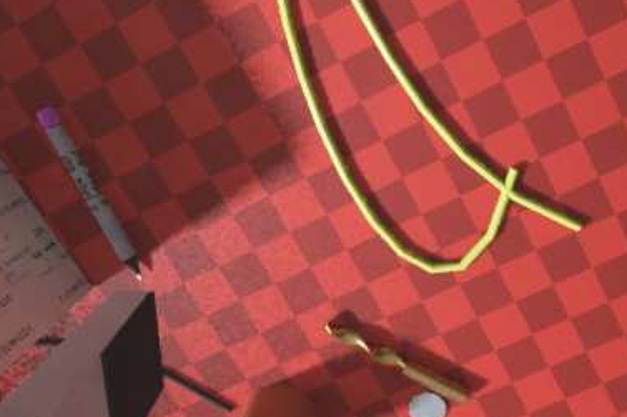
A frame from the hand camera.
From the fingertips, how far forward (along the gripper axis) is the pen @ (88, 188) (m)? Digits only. 0.189
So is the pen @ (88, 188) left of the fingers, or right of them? left
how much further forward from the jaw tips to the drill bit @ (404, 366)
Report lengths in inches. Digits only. 7.2
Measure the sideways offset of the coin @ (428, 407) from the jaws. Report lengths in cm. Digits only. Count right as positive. 1.5
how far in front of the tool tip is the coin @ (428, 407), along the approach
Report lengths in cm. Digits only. 18.8
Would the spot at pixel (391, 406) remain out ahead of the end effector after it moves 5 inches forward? yes
